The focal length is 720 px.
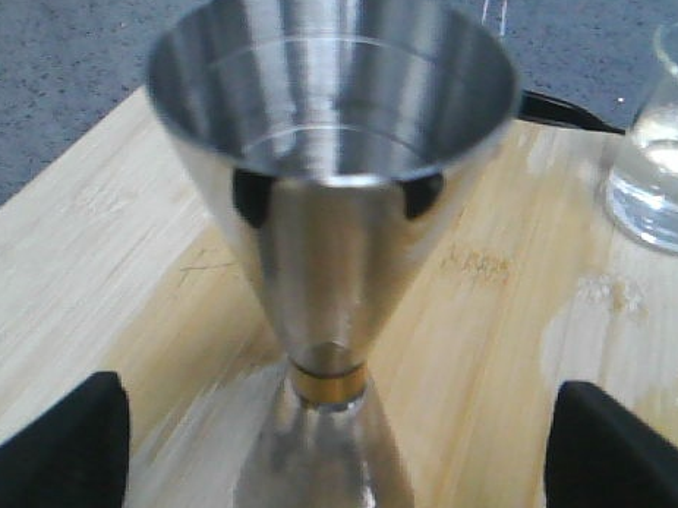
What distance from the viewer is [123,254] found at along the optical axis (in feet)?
0.72

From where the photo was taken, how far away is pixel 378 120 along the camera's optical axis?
0.362 ft

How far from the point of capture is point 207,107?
0.10 m

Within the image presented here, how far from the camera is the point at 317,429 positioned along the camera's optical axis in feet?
0.45

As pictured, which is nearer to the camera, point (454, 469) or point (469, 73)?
point (469, 73)

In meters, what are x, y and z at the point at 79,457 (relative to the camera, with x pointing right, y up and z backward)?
(-0.032, -0.025, -0.093)

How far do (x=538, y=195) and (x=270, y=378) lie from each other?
0.390ft

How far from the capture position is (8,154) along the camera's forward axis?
0.28 meters

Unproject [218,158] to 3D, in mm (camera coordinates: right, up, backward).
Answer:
(-13, 10, -78)

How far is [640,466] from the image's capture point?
3.47 inches

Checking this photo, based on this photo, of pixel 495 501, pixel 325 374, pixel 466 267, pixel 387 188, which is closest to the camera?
pixel 387 188

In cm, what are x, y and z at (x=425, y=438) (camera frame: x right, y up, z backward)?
(2.2, -4.6, -18.3)

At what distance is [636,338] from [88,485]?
0.535 feet

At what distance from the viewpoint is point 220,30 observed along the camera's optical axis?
0.322 ft

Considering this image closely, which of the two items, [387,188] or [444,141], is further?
[444,141]

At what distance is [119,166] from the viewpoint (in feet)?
0.82

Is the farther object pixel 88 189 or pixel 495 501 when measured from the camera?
pixel 88 189

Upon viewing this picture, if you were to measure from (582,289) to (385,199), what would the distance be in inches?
6.37

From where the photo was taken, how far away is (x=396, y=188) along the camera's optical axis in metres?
0.07

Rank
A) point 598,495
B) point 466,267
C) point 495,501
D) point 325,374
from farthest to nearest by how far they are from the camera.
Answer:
point 466,267 > point 495,501 > point 325,374 > point 598,495

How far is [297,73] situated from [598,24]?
0.32 metres

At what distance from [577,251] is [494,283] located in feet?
0.11

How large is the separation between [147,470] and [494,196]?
5.66 inches
